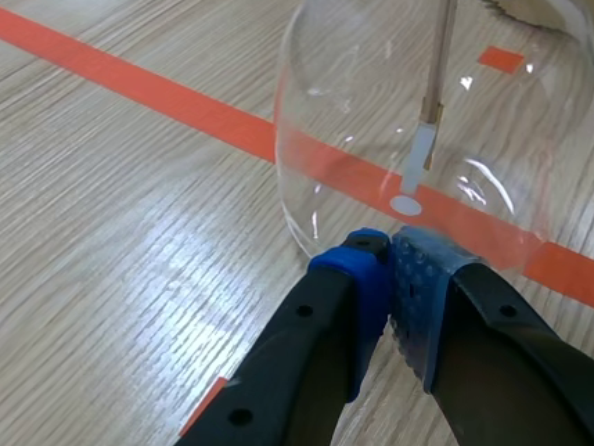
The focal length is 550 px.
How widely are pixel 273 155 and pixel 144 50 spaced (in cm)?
10.0

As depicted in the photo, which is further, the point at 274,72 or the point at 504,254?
the point at 274,72

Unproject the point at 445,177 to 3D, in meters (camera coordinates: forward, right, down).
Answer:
(0.212, 0.059, -0.018)

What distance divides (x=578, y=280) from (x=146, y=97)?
0.194 metres

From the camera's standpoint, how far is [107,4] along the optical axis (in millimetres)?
304

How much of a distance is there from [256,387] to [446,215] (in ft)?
0.432

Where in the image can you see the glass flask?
(434, 96)

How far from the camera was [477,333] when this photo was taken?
10.3 cm

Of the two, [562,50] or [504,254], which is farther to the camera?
[562,50]

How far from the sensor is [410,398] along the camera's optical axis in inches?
6.13

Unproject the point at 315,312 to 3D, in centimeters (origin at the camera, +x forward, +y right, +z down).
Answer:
(10.6, 0.4, 1.7)

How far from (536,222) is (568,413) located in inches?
5.23

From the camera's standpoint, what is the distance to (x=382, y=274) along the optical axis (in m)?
0.134

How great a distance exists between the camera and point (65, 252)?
197 mm

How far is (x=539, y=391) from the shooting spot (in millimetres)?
84

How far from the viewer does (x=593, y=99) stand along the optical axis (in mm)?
240

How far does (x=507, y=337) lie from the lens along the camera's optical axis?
0.094 metres

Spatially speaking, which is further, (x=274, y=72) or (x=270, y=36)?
(x=270, y=36)
